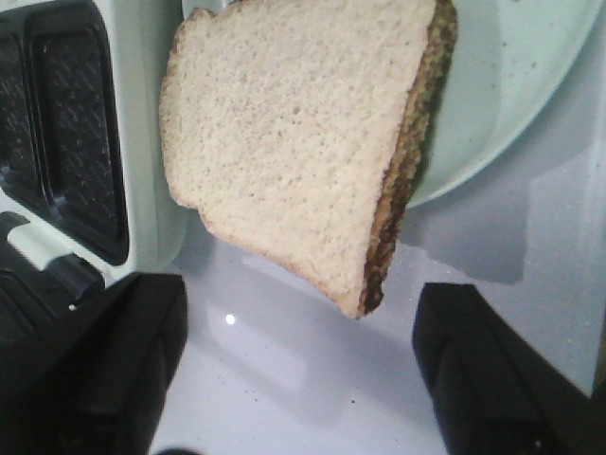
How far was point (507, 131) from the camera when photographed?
0.460 ft

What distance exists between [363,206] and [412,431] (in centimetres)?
11.6

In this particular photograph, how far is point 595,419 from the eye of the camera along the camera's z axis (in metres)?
0.069

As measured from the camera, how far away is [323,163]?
0.170 metres

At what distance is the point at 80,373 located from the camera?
0.077 meters

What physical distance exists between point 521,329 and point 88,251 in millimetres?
237

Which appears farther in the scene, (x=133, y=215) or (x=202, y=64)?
(x=133, y=215)

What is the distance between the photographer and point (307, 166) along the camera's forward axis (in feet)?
0.576

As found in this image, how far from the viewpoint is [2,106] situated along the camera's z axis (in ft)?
1.225

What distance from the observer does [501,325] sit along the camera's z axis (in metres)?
0.093

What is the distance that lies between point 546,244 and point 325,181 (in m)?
0.077

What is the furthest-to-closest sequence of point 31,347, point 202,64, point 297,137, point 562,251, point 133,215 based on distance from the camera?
point 133,215 → point 202,64 → point 297,137 → point 562,251 → point 31,347

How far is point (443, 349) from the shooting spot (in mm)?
91

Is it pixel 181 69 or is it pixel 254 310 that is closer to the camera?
pixel 181 69

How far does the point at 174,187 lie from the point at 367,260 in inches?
4.77

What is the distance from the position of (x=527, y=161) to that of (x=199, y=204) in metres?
0.143

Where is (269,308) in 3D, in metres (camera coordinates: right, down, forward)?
(-0.020, 0.059, 0.268)

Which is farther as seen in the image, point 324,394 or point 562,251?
point 324,394

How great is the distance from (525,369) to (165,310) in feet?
0.225

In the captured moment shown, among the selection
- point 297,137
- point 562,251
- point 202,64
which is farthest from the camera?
point 202,64

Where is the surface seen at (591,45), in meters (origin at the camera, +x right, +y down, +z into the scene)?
(0.082, -0.046, 0.134)

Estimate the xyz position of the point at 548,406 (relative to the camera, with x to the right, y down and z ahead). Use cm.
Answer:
(3.8, 3.1, 7.2)

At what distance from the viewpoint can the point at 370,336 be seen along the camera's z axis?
21.5cm
